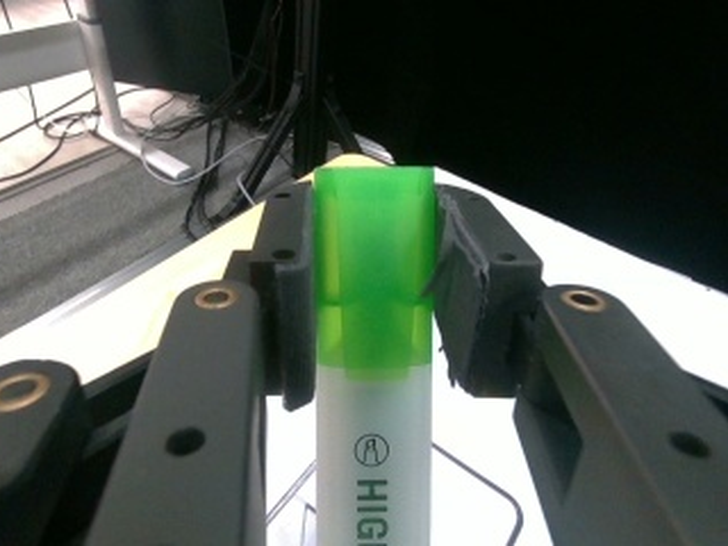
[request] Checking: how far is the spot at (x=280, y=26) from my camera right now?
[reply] 4.6 feet
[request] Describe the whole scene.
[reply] Two dark gripper jaws hold a marker with a translucent green end and a white body over a white and light wood-coloured surface. Behind it are a dark backdrop, a black stand, a grey carpet and loose cables on the floor. A pale metal desk leg stands at the upper left.
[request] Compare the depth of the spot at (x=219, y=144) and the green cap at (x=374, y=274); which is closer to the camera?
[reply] the green cap at (x=374, y=274)
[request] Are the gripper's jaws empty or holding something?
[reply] They are closed around the green end of a marker.
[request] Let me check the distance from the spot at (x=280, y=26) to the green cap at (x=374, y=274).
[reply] 4.9 feet
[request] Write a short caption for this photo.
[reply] A robot gripper holds a green and white highlighter above a pale table.
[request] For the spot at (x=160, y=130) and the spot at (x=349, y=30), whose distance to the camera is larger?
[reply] the spot at (x=160, y=130)
